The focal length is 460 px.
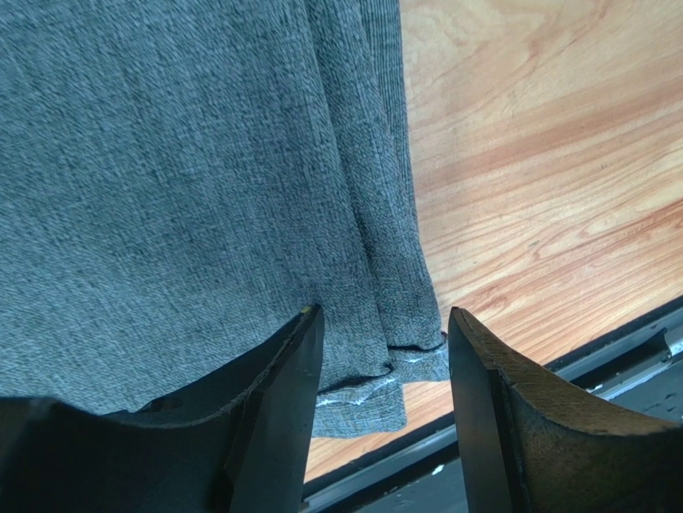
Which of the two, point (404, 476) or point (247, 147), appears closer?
point (247, 147)

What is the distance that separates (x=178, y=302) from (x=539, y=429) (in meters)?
0.123

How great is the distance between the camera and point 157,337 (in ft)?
0.520

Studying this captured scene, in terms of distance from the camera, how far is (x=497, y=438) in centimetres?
8.0

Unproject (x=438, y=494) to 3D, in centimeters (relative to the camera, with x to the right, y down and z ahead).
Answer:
(5.6, 13.7, 26.0)

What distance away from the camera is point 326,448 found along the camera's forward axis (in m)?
0.215

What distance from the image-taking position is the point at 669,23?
155 millimetres

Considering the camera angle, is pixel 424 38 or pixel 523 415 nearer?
pixel 523 415

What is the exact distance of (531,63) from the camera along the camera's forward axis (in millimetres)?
149

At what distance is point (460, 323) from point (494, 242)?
6.7cm

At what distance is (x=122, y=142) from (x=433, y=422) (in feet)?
0.613

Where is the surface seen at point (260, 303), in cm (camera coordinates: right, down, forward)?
(-2.7, 1.6, 16.2)

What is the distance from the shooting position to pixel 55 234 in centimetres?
13.5

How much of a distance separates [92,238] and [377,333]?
9.9cm

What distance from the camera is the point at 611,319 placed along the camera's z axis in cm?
23.2

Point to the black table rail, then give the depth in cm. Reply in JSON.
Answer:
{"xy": [674, 321], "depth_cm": 25.5}

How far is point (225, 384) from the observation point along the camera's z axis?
0.086m

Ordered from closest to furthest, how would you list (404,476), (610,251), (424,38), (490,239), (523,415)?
(523,415) < (424,38) < (490,239) < (610,251) < (404,476)
